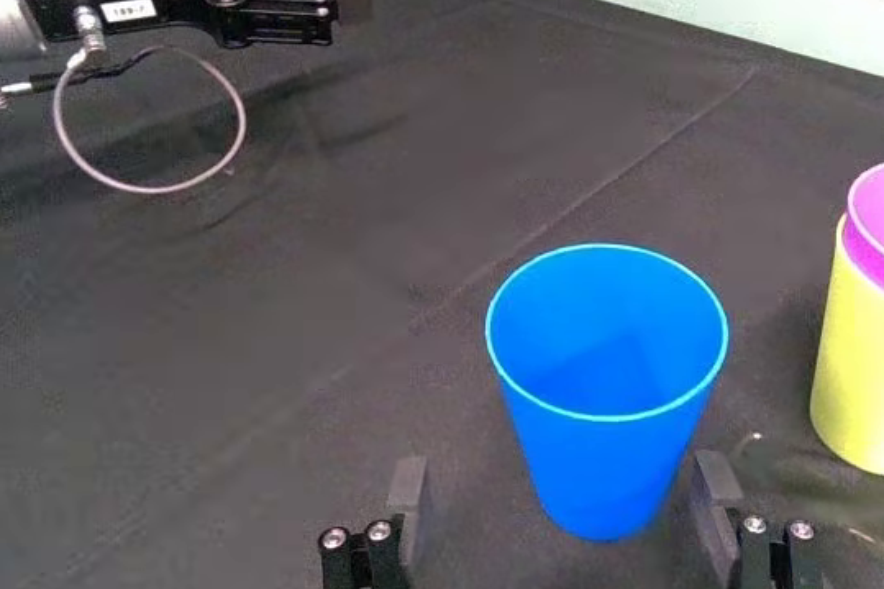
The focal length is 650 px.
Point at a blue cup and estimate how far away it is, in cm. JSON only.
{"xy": [606, 335], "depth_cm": 21.8}
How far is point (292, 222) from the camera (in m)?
0.352
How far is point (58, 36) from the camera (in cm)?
29.4
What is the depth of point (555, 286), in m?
0.201
